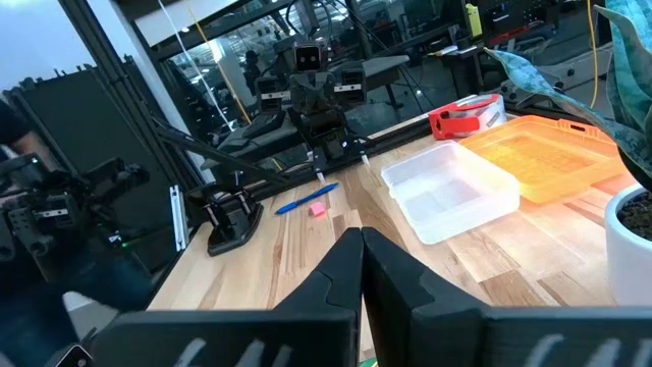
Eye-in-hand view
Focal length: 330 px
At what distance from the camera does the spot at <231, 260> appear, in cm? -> 54.6 cm
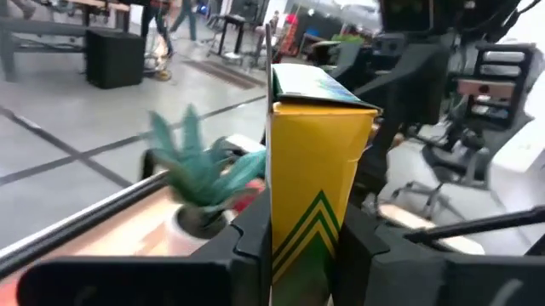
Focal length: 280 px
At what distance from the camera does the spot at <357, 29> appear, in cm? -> 469.8 cm
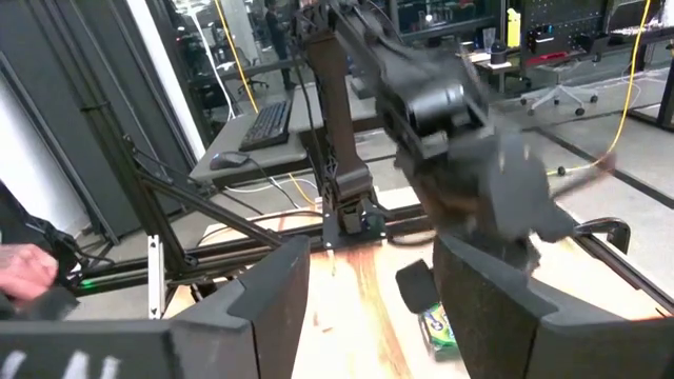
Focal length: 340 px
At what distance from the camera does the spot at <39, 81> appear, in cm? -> 232.7 cm
